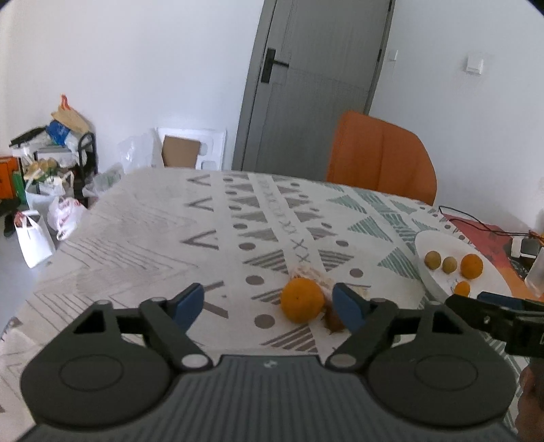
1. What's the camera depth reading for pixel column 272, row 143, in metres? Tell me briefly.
Approximately 1.628m.
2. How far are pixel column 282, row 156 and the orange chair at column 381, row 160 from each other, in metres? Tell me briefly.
About 0.979m.
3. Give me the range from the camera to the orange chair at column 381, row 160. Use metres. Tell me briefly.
Depth: 0.791m.
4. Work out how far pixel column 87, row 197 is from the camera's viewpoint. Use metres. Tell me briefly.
Maybe 1.258m.
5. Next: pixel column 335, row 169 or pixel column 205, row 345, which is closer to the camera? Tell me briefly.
Closer: pixel column 205, row 345
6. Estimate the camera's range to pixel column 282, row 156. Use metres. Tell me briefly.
1.688m.
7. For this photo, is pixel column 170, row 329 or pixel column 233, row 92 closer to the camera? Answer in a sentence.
The nearer one is pixel column 170, row 329.
